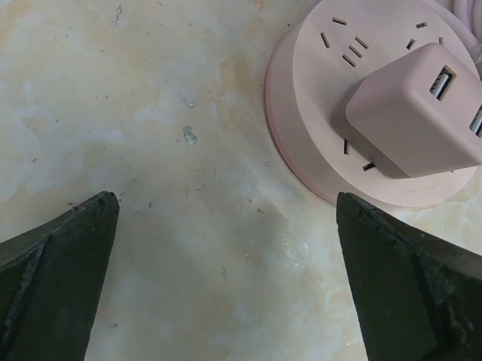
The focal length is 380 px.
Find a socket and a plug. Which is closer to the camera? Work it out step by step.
Socket: pixel (370, 23), depth ≈ 17.8 cm
Plug: pixel (422, 118), depth ≈ 12.0 cm
Depths: 12.0 < 17.8
Answer: plug
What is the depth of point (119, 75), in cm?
16.7
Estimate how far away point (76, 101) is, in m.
0.16
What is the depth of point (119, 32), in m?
0.17
